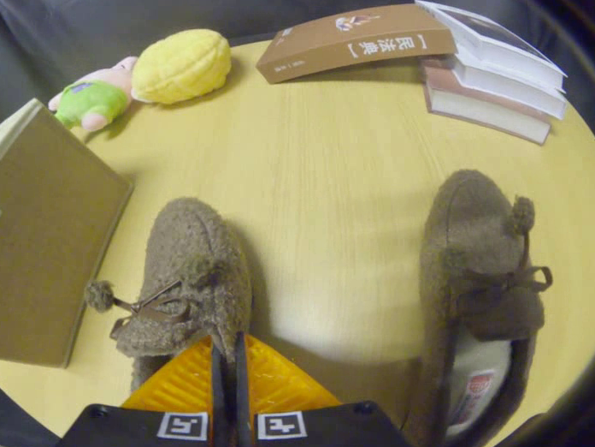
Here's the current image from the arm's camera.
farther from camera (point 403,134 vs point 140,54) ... point 140,54
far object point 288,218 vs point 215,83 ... point 215,83
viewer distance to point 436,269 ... 15.4 cm
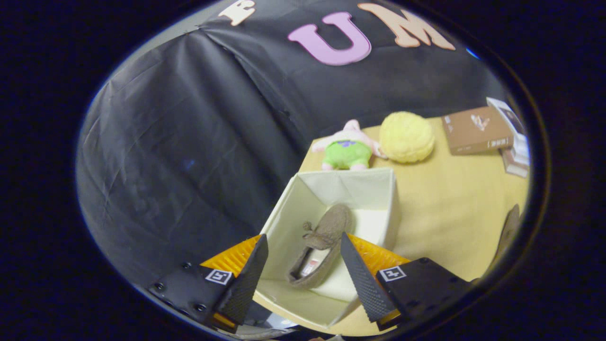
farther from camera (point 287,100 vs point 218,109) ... point 287,100
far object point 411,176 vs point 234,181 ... point 234,181
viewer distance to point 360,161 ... 40.1 cm
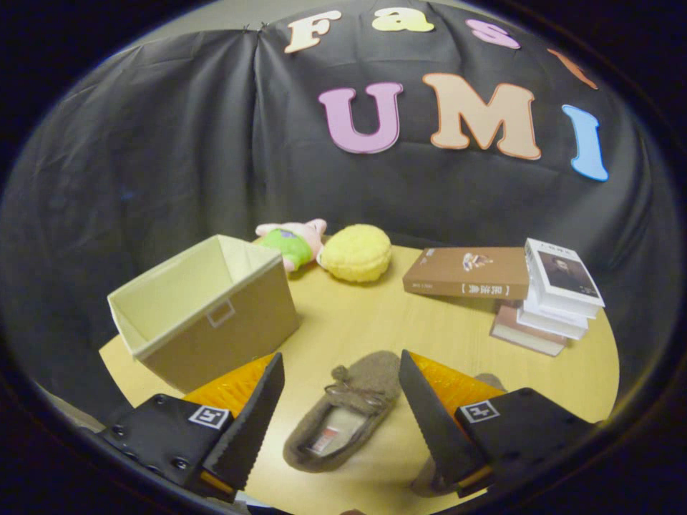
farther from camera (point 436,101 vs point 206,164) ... point 206,164
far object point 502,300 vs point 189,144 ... point 189,144
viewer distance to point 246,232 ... 98.9 cm
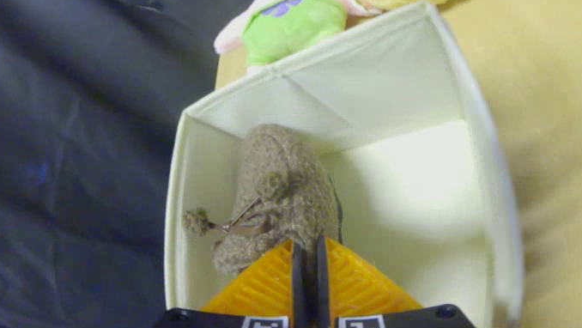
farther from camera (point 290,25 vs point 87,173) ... point 87,173
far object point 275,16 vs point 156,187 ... point 156,187
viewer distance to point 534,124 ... 19.4 cm
